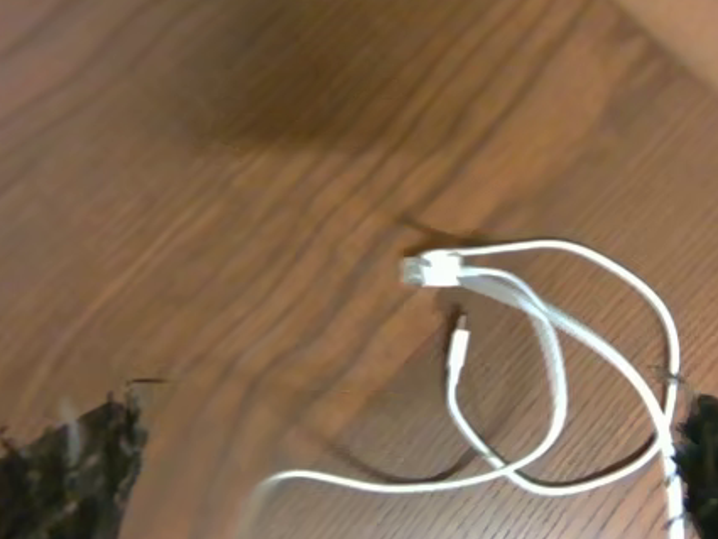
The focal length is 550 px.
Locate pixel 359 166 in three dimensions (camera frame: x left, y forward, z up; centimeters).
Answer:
(-0.1, 27.1, 5.1)

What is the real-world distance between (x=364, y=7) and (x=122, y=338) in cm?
20.3

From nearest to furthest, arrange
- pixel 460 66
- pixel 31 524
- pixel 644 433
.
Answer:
pixel 31 524, pixel 644 433, pixel 460 66

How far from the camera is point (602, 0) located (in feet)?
0.899

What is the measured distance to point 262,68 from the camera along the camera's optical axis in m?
0.279

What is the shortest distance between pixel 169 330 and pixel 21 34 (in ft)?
0.557

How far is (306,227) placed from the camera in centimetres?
26.9

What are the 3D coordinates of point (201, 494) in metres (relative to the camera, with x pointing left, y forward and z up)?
(0.071, 0.257, -0.103)

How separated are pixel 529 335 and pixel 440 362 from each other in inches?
1.77

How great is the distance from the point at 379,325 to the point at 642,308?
128 millimetres

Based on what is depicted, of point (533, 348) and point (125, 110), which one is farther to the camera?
point (125, 110)

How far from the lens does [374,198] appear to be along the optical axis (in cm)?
26.9

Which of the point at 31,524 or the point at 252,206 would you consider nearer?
the point at 31,524

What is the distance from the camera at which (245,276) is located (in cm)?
26.7

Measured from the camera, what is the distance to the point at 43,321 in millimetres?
269

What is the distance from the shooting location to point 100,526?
0.290 feet

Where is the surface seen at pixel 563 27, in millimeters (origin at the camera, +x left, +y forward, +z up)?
(-106, 274, 126)

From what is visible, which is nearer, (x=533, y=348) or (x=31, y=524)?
(x=31, y=524)

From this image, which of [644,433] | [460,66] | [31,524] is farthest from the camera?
[460,66]

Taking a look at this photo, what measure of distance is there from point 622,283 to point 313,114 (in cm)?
17.4

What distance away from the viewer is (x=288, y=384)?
10.27 inches

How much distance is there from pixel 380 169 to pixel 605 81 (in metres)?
0.125

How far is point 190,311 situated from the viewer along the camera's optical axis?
26.7cm
